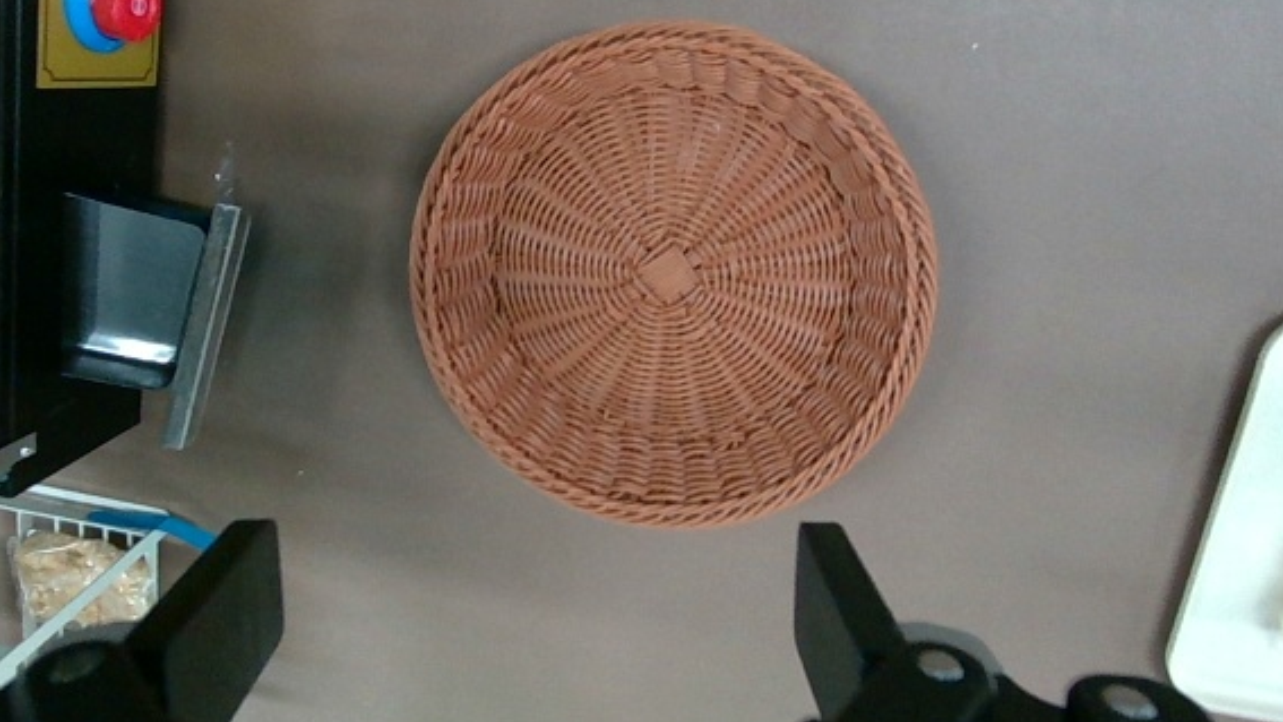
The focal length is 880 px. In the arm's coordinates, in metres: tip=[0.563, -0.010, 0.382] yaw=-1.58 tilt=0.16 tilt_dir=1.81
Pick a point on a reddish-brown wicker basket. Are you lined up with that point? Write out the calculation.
Reddish-brown wicker basket: at (677, 247)
Where the gripper would land: (683, 215)
Gap right in the image ≈ -0.004 m
Gap up in the image ≈ -0.019 m
Image right, in the arm's axes = (cos(yaw), sin(yaw)) = (cos(-1.58), sin(-1.58)) = (-0.009, -1.000)
Image up, in the arm's axes = (-sin(yaw), cos(yaw)) = (1.000, -0.009)
Move = gap right · image right + gap up · image up = -0.004 · (-0.009, -1.000) + (-0.019) · (1.000, -0.009) = (-0.019, 0.004) m
Goal = tip + move = (0.563, -0.010) + (-0.019, 0.004) = (0.544, -0.006) m
Length of the move = √((-0.019)² + 0.004²) = 0.019 m
Lined up (within 0.02 m)? 0.019 < 0.02, so yes
